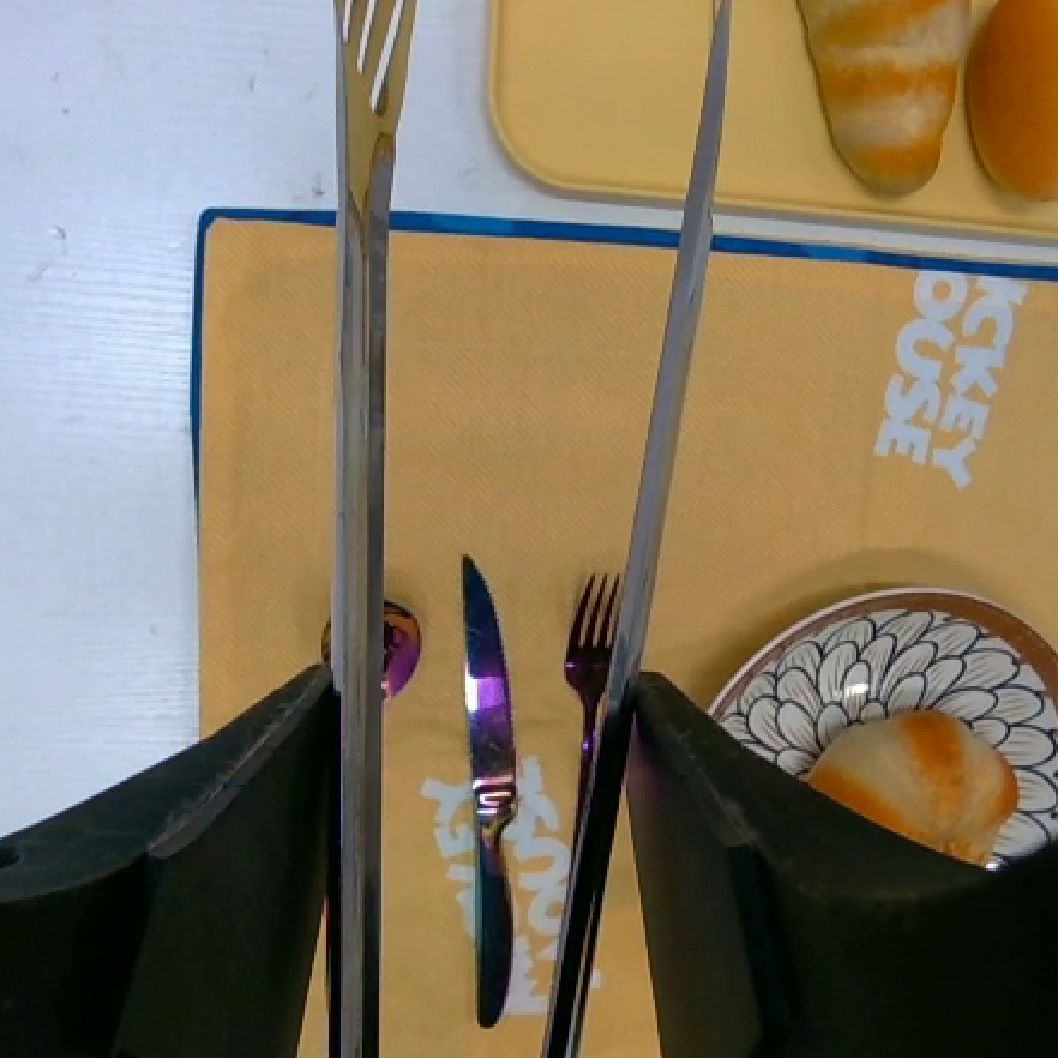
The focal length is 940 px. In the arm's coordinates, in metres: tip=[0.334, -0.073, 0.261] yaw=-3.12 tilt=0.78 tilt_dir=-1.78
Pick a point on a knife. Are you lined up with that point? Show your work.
Knife: at (488, 689)
Where the gripper would land, going straight down: (384, 550)
Error right in the picture: about 0.045 m
Error up in the picture: about -0.062 m
Picture right, in the arm's axes = (cos(yaw), sin(yaw)) = (cos(-3.12), sin(-3.12)) = (-1.000, -0.022)
Picture up, in the arm's axes = (-sin(yaw), cos(yaw)) = (0.022, -1.000)
Move = error right * picture right + error up * picture up = 0.045 * (-1.000, -0.022) + (-0.062) * (0.022, -1.000) = (-0.046, 0.061) m
New position = tip + move = (0.334, -0.073) + (-0.046, 0.061) = (0.288, -0.012) m
Distance to move = sqrt((-0.046)^2 + 0.061^2) = 0.076 m
Lined up (within 0.02 m)? 0.076 >= 0.02, so no
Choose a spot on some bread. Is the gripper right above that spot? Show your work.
Bread: at (886, 46)
Where the gripper would land, going straight down: (384, 550)
Error right in the picture: about 0.191 m
Error up in the picture: about 0.194 m
Picture right, in the arm's axes = (cos(yaw), sin(yaw)) = (cos(-3.12), sin(-3.12)) = (-1.000, -0.022)
Picture up, in the arm's axes = (-sin(yaw), cos(yaw)) = (0.022, -1.000)
Move = error right * picture right + error up * picture up = 0.191 * (-1.000, -0.022) + 0.194 * (0.022, -1.000) = (-0.187, -0.198) m
New position = tip + move = (0.334, -0.073) + (-0.187, -0.198) = (0.147, -0.271) m
Distance to move = sqrt((-0.187)^2 + (-0.198)^2) = 0.272 m
Lined up (within 0.02 m)? 0.272 >= 0.02, so no
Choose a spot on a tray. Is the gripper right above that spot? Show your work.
Tray: at (593, 70)
Where the gripper would land, going straight down: (384, 550)
Error right in the picture: about 0.085 m
Error up in the picture: about 0.188 m
Picture right, in the arm's axes = (cos(yaw), sin(yaw)) = (cos(-3.12), sin(-3.12)) = (-1.000, -0.022)
Picture up, in the arm's axes = (-sin(yaw), cos(yaw)) = (0.022, -1.000)
Move = error right * picture right + error up * picture up = 0.085 * (-1.000, -0.022) + 0.188 * (0.022, -1.000) = (-0.081, -0.190) m
New position = tip + move = (0.334, -0.073) + (-0.081, -0.190) = (0.253, -0.263) m
Distance to move = sqrt((-0.081)^2 + (-0.190)^2) = 0.207 m
Lined up (within 0.02 m)? 0.207 >= 0.02, so no
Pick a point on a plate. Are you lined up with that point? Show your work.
Plate: at (903, 648)
Where the gripper would land, going straight down: (384, 550)
Error right in the picture: about 0.232 m
Error up in the picture: about -0.049 m
Picture right, in the arm's axes = (cos(yaw), sin(yaw)) = (cos(-3.12), sin(-3.12)) = (-1.000, -0.022)
Picture up, in the arm's axes = (-sin(yaw), cos(yaw)) = (0.022, -1.000)
Move = error right * picture right + error up * picture up = 0.232 * (-1.000, -0.022) + (-0.049) * (0.022, -1.000) = (-0.233, 0.044) m
New position = tip + move = (0.334, -0.073) + (-0.233, 0.044) = (0.101, -0.029) m
Distance to move = sqrt((-0.233)^2 + 0.044^2) = 0.237 m
Lined up (within 0.02 m)? 0.237 >= 0.02, so no
